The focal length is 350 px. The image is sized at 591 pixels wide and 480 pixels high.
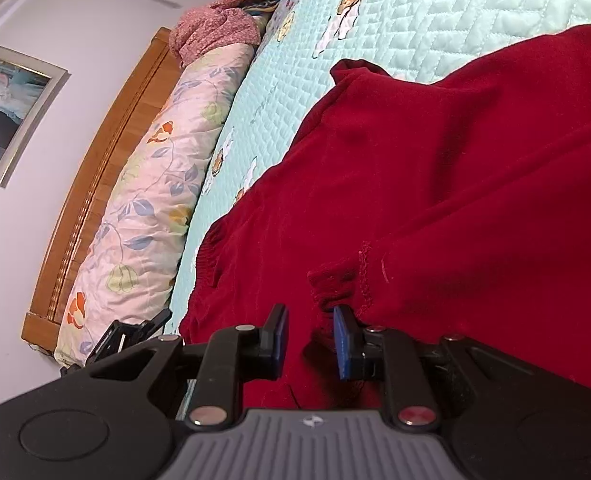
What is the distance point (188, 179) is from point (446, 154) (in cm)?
86.9

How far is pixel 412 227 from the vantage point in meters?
0.130

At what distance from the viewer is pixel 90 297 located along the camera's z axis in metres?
0.766

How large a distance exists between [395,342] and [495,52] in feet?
0.379

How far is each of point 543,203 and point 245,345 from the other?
0.312 feet

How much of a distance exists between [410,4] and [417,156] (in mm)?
165

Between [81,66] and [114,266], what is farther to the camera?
[81,66]

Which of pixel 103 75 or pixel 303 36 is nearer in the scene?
pixel 303 36

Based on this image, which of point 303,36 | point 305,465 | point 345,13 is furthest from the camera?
point 303,36

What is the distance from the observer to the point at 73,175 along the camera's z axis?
4.647 feet

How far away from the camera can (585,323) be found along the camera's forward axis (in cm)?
6.9

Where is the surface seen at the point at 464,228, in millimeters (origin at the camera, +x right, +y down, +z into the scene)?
(56, -4, 110)

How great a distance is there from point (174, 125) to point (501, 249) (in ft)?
3.410

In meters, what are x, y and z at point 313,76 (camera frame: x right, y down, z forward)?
(0.019, -0.183, 0.369)

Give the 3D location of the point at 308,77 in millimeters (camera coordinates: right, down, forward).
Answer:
(14, -192, 389)

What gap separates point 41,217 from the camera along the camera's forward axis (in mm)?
1311

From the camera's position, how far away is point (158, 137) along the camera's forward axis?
978 millimetres

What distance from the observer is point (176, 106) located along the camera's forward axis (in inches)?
40.72

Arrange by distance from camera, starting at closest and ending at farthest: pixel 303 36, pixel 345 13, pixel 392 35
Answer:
pixel 392 35
pixel 345 13
pixel 303 36

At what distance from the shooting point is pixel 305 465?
0.152 ft

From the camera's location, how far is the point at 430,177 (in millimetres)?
132

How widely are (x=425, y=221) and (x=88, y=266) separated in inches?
36.53

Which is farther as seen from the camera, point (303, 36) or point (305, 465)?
point (303, 36)
